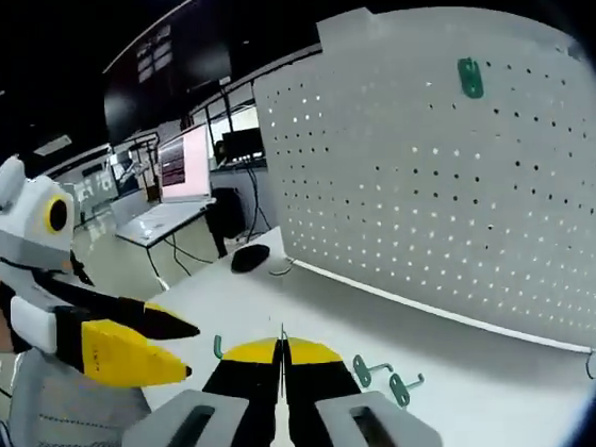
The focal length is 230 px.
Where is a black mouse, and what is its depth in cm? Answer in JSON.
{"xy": [248, 258], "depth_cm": 50.8}
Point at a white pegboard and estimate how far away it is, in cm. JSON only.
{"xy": [453, 202], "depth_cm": 20.0}
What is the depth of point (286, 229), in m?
0.450
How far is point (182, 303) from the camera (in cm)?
41.1
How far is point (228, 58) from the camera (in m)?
0.404
